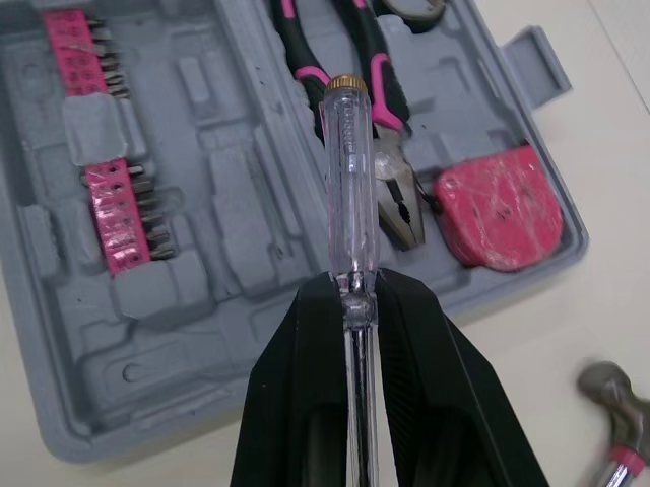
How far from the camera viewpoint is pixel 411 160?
0.641ft

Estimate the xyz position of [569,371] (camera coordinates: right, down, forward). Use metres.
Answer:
(0.124, 0.065, 0.200)

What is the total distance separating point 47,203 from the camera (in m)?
0.168

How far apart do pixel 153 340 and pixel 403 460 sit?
124mm

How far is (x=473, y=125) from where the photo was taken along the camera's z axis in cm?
21.5

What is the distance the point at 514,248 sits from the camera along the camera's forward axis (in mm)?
184

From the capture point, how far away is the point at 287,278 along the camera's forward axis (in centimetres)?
17.1

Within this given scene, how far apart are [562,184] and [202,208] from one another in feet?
0.576

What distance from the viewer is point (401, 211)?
0.183 m

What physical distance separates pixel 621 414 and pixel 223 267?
197 millimetres

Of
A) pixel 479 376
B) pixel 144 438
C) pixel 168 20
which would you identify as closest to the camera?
pixel 479 376

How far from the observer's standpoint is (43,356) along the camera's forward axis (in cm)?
14.0

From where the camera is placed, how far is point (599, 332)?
0.209 meters

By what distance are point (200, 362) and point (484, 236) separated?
0.137m

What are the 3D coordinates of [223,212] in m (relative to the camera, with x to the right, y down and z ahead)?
(-0.043, -0.014, 0.167)

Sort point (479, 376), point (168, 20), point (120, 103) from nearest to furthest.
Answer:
point (479, 376)
point (120, 103)
point (168, 20)

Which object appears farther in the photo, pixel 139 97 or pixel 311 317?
pixel 139 97

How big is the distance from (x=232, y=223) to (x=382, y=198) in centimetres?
6.8

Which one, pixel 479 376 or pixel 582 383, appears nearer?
pixel 479 376

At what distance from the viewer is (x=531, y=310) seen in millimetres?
205

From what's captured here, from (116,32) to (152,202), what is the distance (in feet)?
0.305

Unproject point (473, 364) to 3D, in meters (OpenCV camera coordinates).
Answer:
(0.025, 0.020, 0.066)

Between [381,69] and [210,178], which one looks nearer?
[210,178]
